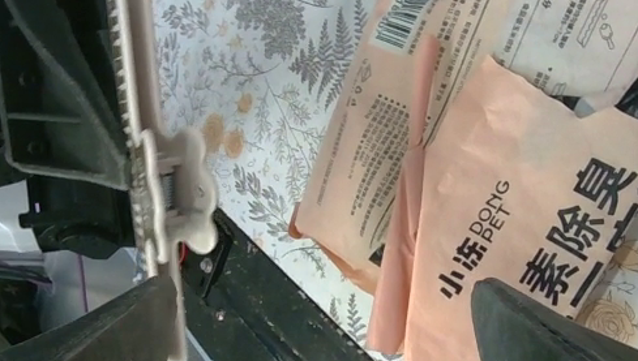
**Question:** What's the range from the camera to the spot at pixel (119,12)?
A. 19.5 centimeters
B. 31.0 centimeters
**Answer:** A. 19.5 centimeters

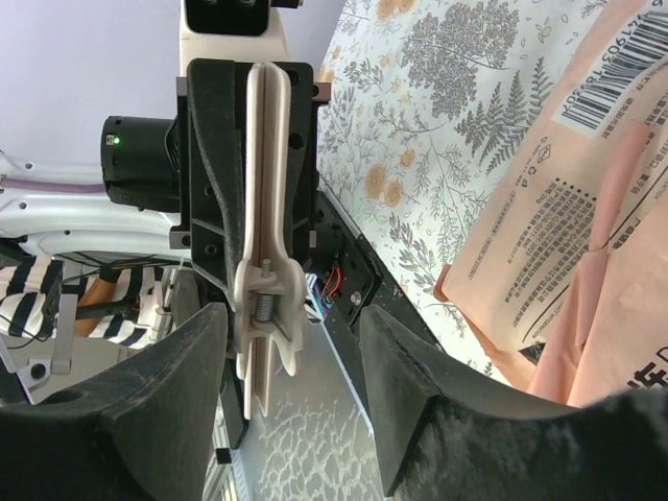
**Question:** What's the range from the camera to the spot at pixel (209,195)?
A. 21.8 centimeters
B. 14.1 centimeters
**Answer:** A. 21.8 centimeters

